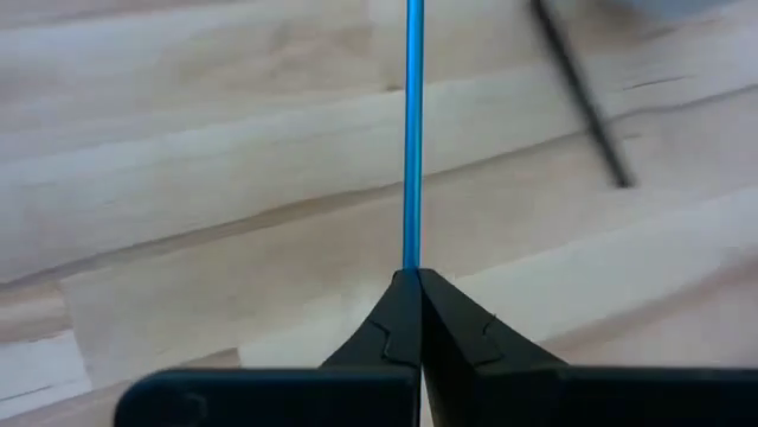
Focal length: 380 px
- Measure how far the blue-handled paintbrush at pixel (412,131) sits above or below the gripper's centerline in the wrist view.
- up by 1.7 inches
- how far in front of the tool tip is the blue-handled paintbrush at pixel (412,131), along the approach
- about 0.3 inches
